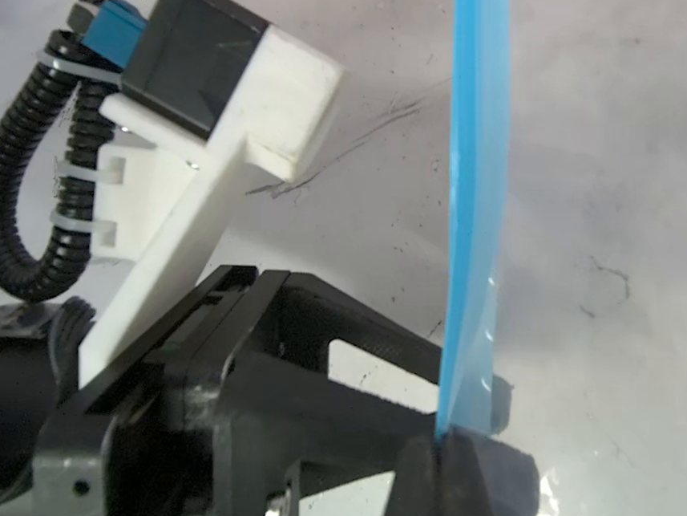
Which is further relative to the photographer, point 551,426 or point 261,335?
point 551,426

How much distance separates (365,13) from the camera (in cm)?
26.0

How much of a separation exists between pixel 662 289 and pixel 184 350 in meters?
0.155

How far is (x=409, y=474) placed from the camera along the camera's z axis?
3.47 inches

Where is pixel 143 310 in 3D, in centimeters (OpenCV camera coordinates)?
(-4.5, 1.0, 13.9)

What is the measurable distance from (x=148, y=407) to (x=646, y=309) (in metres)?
0.159

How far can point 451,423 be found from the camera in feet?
0.318

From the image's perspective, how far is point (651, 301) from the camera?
0.184 metres

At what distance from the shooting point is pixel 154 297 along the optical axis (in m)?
0.140

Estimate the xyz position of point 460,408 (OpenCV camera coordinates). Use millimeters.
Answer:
(22, 24, 100)

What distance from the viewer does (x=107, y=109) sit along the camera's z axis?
131 millimetres

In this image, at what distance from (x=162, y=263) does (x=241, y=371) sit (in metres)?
0.029

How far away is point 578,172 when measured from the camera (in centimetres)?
19.9

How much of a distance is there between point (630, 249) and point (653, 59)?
0.223 ft

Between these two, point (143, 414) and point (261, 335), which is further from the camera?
point (261, 335)

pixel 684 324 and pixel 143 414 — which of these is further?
pixel 684 324

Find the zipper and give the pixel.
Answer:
[477, 106]

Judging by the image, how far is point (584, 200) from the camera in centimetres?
19.7
